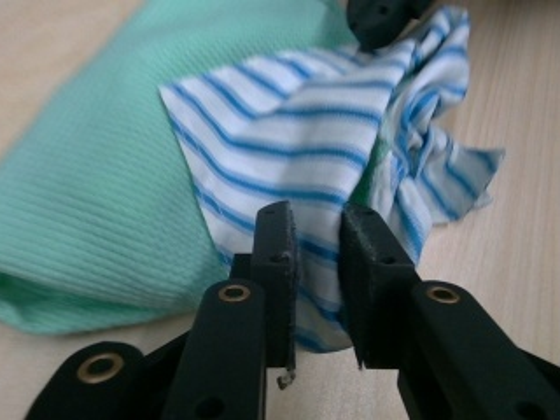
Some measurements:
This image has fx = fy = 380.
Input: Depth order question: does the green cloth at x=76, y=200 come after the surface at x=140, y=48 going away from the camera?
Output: no
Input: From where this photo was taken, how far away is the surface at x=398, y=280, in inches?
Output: 2.9 in from the camera.
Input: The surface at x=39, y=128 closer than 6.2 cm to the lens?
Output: no
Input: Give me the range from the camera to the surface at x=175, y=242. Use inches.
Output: It's about 4.0 in away.
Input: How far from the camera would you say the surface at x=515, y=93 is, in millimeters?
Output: The depth is 195 mm.
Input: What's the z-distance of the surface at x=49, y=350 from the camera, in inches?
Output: Somewhere near 4.6 in.
